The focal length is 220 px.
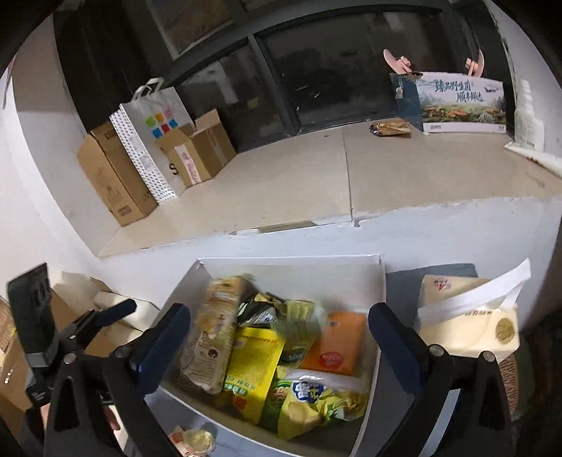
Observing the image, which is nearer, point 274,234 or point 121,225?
point 274,234

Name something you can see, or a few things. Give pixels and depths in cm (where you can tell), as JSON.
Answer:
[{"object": "paper bag", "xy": [151, 137], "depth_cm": 57.0}, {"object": "tissue box", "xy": [467, 323]}, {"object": "small snack", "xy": [191, 439]}, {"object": "green pea pack", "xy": [299, 330], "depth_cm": 25.3}]

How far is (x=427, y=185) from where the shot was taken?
0.823 ft

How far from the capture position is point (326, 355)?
8.01 inches

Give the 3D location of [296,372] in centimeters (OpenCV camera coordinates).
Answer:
(2.0, 13.0, 19.1)

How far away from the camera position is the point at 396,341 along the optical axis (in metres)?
0.07

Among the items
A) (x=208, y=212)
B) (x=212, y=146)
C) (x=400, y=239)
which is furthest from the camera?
(x=212, y=146)

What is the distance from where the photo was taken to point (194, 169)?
648 millimetres

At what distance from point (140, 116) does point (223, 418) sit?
0.81 metres

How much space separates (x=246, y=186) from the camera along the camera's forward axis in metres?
0.48

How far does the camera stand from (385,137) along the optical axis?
1.420ft

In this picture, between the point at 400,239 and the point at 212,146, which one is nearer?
the point at 400,239

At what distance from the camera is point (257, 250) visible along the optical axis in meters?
0.35

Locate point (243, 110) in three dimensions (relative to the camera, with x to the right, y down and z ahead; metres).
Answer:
(-0.128, -0.506, 0.704)

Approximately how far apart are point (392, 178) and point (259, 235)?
231 mm

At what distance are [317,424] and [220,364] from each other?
0.451 feet

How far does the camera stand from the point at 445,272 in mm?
274

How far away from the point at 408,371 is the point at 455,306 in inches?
4.88
